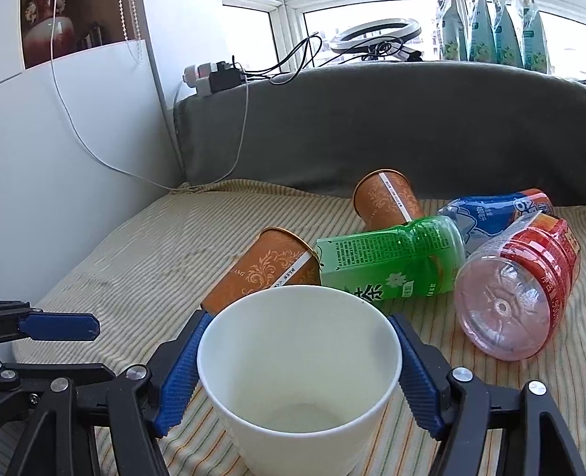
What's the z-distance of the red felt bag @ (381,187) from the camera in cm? No red felt bag in view.
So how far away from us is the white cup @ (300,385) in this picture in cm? ~14.3 centimetres.
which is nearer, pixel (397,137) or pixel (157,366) Pixel (157,366).
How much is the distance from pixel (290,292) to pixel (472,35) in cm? ~61.1 centimetres.
